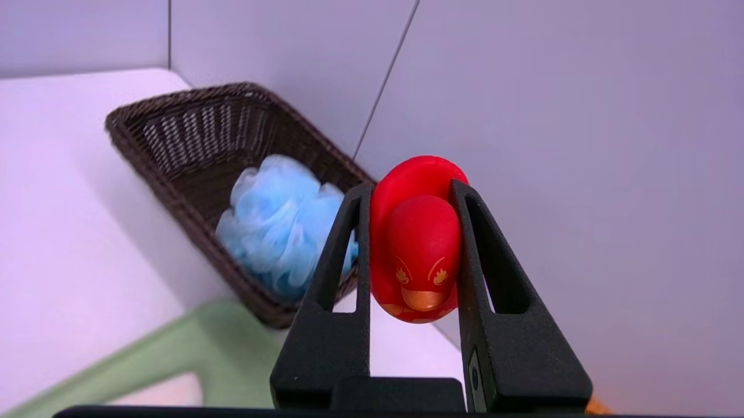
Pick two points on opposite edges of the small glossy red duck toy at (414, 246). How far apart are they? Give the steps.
Physical span ~ 4.8 cm
Edge pixels: (408, 321), (422, 155)
Span in pixels = sqrt((422 - 408)**2 + (321 - 155)**2) = 167 px
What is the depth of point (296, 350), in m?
0.065
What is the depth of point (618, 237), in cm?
28.7
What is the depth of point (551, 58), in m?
0.271
